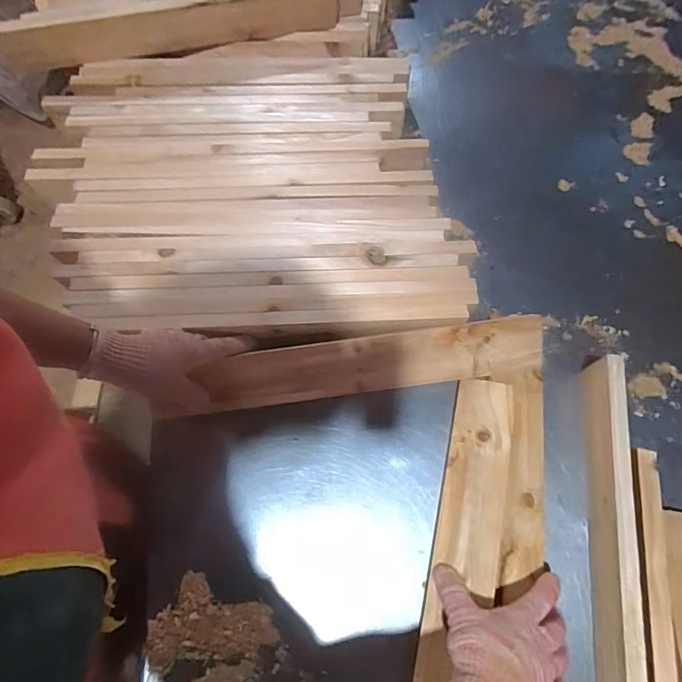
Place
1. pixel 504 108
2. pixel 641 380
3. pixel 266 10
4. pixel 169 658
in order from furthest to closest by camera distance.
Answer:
1. pixel 504 108
2. pixel 266 10
3. pixel 641 380
4. pixel 169 658

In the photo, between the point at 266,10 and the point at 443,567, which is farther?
the point at 266,10

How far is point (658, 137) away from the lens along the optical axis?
72.7cm

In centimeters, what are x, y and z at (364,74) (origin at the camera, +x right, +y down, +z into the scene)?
(3.8, -42.3, 69.7)

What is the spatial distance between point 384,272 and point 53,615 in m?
0.458

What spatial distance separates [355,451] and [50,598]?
37.2 cm

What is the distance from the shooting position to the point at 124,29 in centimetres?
69.5

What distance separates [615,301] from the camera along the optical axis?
623mm

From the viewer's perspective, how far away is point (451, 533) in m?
0.495

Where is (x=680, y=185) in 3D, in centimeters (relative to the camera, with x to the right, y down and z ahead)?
(53.9, -24.7, 69.4)

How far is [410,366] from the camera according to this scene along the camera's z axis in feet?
1.769

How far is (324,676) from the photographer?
471mm

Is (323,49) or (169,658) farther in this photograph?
(323,49)

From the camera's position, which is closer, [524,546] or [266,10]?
[524,546]

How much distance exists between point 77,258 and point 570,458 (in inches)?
26.82

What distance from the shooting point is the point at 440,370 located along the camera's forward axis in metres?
0.544

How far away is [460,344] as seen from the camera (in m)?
0.541

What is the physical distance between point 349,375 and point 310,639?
295 mm

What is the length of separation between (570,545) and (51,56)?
102.2cm

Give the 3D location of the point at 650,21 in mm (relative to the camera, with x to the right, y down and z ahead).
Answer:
(581, -600, 821)

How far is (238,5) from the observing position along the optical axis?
677mm

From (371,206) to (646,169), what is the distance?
0.468 m

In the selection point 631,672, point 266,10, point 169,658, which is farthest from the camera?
point 266,10
